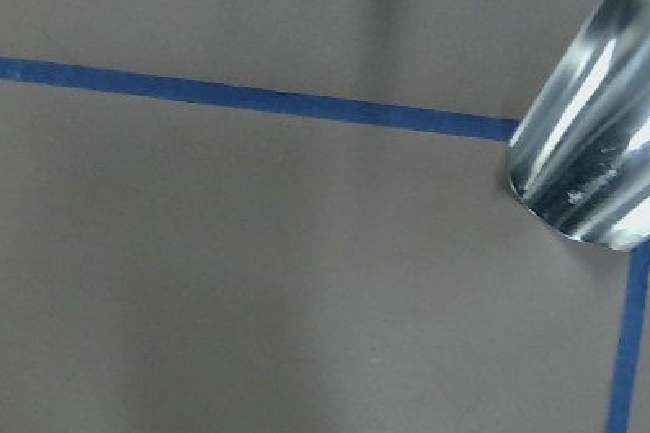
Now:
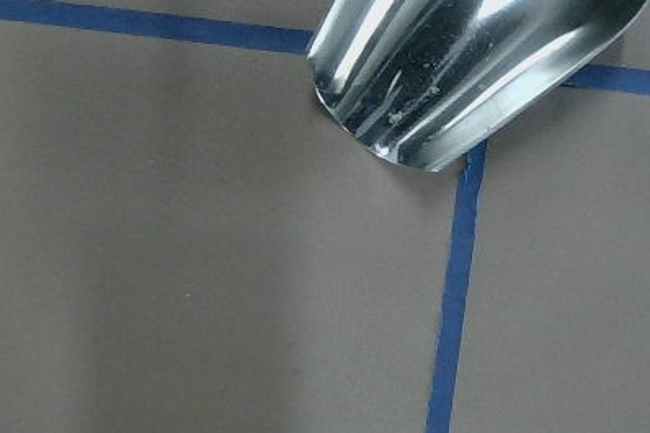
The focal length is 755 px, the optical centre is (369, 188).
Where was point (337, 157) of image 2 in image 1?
[517, 233]
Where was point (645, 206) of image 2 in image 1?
out of view
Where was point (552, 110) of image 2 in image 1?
out of view
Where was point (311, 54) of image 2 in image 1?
[503, 142]
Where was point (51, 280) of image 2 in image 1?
[248, 345]
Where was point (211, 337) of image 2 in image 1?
[396, 400]
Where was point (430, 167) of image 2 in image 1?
[611, 245]
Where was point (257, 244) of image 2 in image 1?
[442, 313]
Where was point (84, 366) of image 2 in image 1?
[275, 426]
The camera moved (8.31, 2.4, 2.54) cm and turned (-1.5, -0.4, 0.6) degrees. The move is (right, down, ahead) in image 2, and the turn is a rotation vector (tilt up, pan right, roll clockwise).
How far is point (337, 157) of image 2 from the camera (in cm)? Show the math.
In image 1: (517, 233)
Lens distortion: small
Corrected for the turn = (517, 233) rotated by (1.5, 0.4, -0.6) degrees = (523, 212)
Shift in x = 523 - 337 = 186 px
Pixels from centre = 523 - 369 = 154 px
Depth = (focal length * move right - pixels from centre * move ahead) / shift = (755 * 8.31 - 154 * 2.54) / 186 = (6274.05 - 391.16) / 186 = 5882.89 / 186 = 31.6 cm
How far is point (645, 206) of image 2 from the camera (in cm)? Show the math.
In image 1: out of view, so can't triangulate
Depth by eye: about 31.1 cm
